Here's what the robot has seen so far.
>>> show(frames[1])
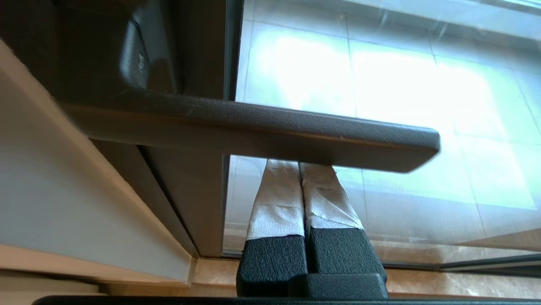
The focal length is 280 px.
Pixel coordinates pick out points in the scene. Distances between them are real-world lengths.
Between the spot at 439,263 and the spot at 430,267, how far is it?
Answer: 0.04 m
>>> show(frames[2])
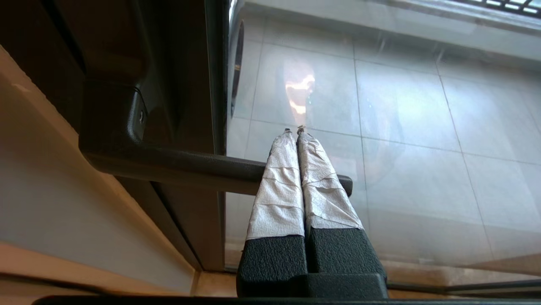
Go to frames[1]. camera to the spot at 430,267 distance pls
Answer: 1.23 m
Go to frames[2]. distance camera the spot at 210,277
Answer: 1.12 m
